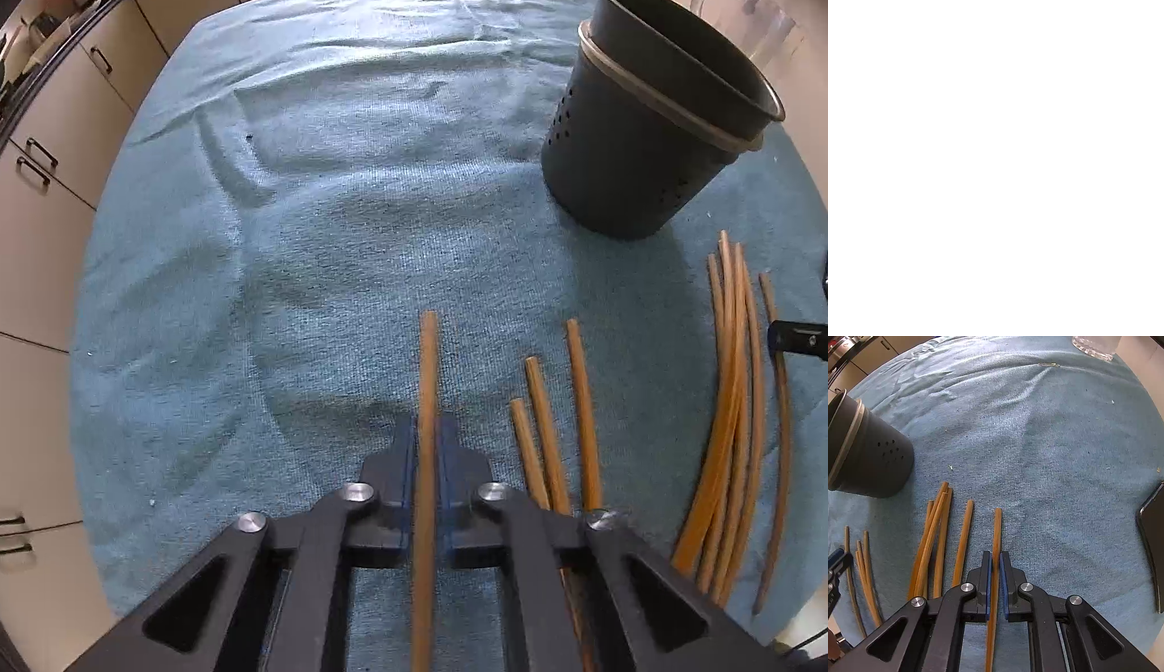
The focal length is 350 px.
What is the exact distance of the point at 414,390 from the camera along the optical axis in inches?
5.17

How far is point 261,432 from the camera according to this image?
0.129m

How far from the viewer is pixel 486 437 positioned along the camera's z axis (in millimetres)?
127

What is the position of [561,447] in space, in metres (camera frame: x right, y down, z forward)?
(0.059, 0.045, 0.126)

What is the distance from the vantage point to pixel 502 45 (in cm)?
17.8

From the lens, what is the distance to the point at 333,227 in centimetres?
14.6

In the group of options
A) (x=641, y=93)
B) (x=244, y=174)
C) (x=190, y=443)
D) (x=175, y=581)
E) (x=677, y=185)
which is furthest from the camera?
(x=244, y=174)

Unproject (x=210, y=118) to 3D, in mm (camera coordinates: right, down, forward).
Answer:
(-135, -142, 167)

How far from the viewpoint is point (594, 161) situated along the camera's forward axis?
0.111m

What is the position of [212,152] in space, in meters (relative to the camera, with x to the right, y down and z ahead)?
(-0.120, -0.107, 0.160)

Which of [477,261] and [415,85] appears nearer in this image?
[477,261]

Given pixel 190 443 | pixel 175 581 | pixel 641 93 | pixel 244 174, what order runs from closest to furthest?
pixel 175 581
pixel 641 93
pixel 190 443
pixel 244 174

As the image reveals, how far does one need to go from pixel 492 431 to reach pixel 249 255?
129 millimetres

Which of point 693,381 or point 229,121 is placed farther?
point 229,121

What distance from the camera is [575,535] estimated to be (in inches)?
2.39

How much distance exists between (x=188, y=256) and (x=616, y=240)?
21.2 centimetres

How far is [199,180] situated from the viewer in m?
0.156

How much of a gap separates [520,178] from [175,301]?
177 mm

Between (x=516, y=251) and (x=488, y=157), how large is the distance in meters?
0.053

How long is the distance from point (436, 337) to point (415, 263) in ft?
0.107

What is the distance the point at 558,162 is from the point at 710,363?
127mm

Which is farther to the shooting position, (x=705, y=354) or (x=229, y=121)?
(x=229, y=121)

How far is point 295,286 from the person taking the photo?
0.141 meters
